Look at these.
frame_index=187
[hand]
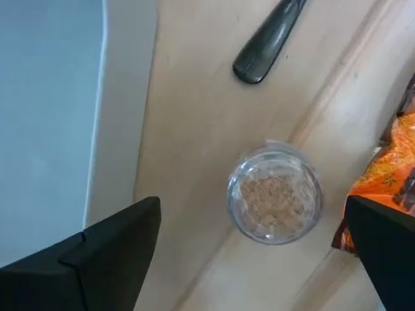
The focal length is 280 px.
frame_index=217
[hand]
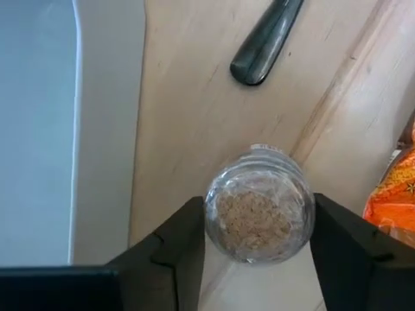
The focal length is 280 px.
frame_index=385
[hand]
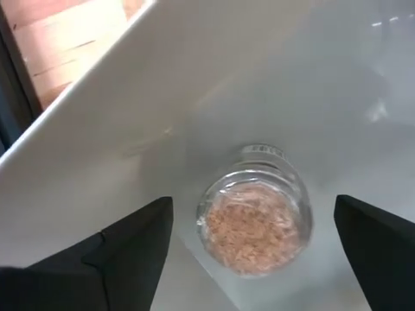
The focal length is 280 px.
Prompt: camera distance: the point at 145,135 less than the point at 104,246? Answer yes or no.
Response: No.

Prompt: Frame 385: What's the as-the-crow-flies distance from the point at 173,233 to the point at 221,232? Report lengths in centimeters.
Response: 7.6

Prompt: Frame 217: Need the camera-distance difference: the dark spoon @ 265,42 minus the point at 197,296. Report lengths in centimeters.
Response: 4.2

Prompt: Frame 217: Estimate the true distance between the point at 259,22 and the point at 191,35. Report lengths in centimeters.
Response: 3.4

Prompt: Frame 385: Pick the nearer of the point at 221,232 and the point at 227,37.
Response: point at 221,232

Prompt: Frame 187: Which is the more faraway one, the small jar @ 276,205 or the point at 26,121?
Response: point at 26,121

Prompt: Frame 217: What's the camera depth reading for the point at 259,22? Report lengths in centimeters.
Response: 13.4

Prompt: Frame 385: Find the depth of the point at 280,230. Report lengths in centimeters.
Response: 8.7

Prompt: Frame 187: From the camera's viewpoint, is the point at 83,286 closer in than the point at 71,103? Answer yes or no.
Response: Yes.

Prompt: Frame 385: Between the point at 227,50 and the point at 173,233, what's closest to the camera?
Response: point at 227,50

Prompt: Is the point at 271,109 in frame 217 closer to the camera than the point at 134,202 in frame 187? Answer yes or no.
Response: Yes.

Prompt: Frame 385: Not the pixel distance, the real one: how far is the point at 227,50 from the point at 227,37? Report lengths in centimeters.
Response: 0.6

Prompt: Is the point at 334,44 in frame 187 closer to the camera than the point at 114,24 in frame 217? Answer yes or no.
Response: No.

